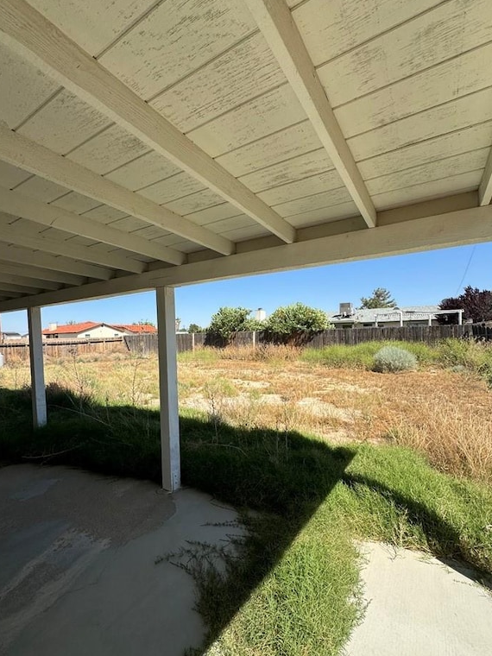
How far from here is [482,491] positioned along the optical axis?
6.85 feet

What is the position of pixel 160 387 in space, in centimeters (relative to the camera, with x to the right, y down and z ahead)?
(-69, 49, 257)

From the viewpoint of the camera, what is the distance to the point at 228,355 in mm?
11311

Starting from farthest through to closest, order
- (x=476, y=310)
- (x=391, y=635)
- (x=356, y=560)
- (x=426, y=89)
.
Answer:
(x=476, y=310) → (x=356, y=560) → (x=391, y=635) → (x=426, y=89)

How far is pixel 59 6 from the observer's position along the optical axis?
0.62 meters

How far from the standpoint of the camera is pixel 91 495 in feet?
8.24

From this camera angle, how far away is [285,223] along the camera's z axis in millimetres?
1695

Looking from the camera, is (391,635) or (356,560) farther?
(356,560)

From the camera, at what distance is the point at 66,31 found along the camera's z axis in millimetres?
664

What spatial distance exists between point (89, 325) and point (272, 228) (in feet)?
95.0

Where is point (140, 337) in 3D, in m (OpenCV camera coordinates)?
(-4.19, 0.43, 12.60)

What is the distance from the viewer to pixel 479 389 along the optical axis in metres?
4.80

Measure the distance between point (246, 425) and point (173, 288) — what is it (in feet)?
6.66

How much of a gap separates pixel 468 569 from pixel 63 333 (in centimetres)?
2682

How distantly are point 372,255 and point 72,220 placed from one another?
148cm

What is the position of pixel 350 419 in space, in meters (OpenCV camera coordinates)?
(1.36, 1.20, 4.05)

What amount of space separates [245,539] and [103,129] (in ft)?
6.88

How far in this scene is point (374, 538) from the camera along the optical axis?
1.87 m

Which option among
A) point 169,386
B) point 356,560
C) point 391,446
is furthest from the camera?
point 391,446

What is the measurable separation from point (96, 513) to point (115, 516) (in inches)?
6.8

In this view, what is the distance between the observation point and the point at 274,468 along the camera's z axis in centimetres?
254

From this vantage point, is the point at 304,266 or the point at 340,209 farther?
the point at 304,266

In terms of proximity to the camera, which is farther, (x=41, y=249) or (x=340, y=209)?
(x=41, y=249)
